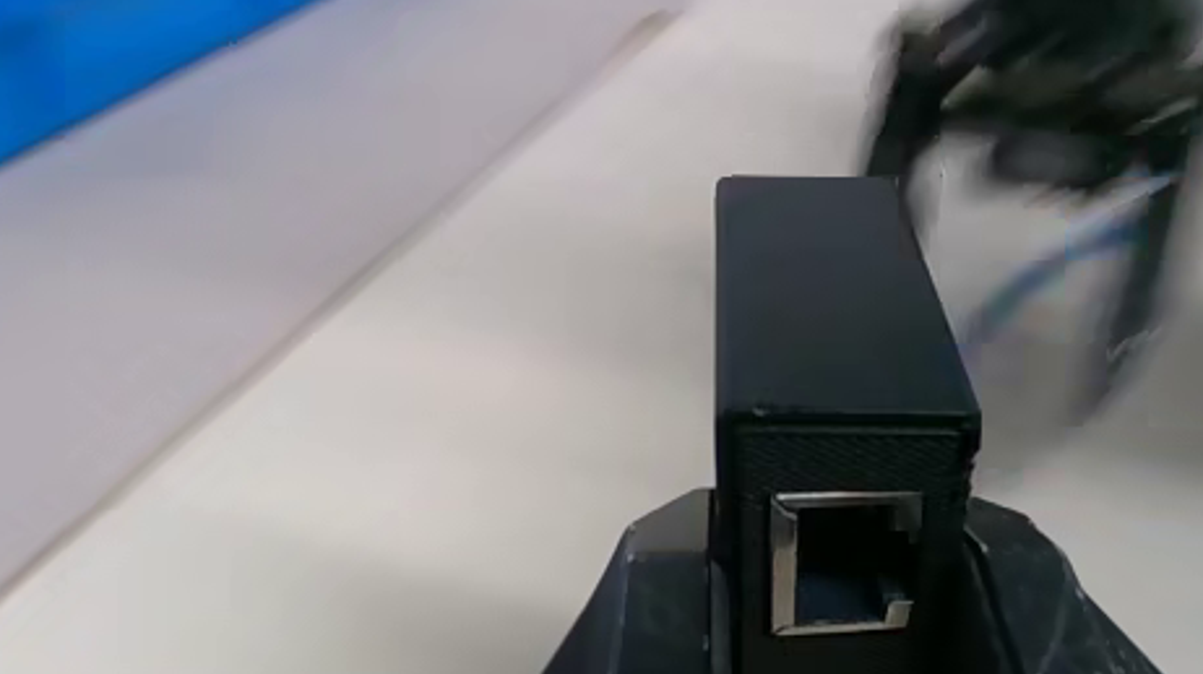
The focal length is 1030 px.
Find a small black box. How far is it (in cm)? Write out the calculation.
Position in the image: (844, 402)
Opposite edges: (717, 526), (962, 526)
Size in pixels = 962 - 717 = 245 px
Actual size ≈ 1.9 cm
Depth = focal length * actual size / size in pixels = 1030 * 1.9 / 245 = 8.0 cm
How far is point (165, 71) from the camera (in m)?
0.42
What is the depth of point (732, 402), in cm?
7.4
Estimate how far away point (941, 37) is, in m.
0.23
